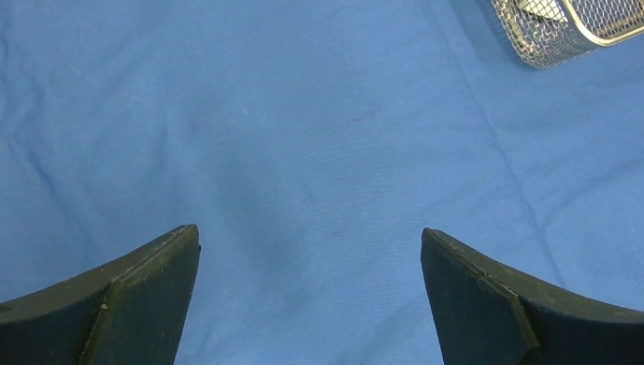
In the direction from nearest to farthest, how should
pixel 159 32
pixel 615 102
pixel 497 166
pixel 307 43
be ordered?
pixel 159 32 → pixel 307 43 → pixel 497 166 → pixel 615 102

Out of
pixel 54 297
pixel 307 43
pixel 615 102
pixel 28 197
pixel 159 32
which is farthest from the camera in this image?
pixel 615 102

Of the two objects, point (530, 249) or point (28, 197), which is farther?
point (530, 249)

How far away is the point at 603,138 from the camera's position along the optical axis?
0.361 meters

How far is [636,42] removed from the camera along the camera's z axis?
38.8 centimetres

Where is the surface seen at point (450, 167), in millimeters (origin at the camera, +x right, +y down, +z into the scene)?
(102, -12, 321)

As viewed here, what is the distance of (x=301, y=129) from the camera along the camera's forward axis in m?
0.296

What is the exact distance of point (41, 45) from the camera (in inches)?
10.32

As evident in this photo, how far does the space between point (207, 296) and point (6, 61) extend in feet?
0.657

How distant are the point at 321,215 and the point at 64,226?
166 millimetres

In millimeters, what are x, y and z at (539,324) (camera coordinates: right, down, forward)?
(40, 26, 73)

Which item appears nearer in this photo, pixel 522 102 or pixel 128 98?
pixel 128 98

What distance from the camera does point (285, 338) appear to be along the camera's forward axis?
270 millimetres

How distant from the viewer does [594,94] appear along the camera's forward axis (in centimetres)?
36.6

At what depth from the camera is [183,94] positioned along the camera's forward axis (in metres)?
0.279

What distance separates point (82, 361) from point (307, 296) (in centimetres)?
21.1

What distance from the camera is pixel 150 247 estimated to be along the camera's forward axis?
4.77 inches

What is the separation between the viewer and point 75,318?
0.073 m

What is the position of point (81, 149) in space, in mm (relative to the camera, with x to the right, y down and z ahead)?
(-156, -21, 258)

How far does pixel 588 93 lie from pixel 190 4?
0.346 meters

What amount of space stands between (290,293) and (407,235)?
3.81 inches

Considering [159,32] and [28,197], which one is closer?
[28,197]

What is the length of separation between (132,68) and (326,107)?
0.453ft
